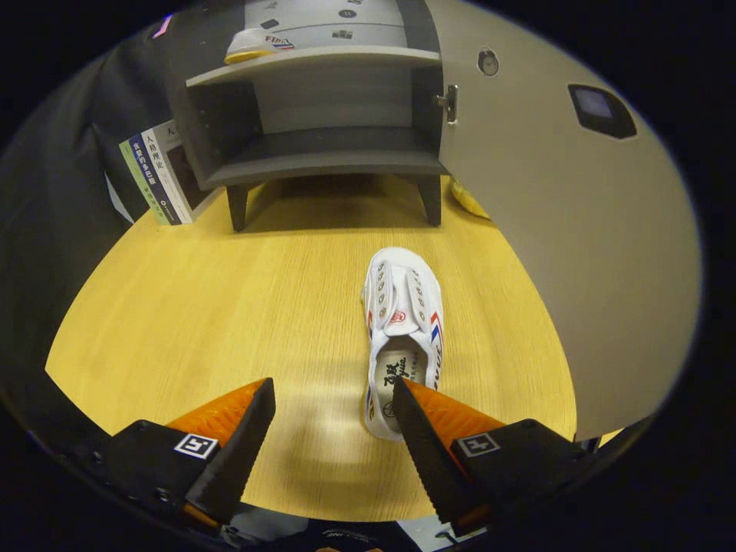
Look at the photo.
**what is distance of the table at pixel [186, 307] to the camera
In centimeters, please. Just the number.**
27.9

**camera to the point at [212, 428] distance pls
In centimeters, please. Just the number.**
7.3

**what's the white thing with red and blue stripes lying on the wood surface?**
a sneaker without laces

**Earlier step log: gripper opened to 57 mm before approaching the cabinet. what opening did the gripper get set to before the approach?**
57 mm

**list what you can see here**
shoes, grey cabinet with open door, books, wooden tabletop, gripper fingers

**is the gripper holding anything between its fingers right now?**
No, the fingers are open with nothing held between them.

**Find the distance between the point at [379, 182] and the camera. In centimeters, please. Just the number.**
48.0

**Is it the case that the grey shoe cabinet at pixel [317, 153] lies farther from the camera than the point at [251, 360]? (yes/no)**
Yes

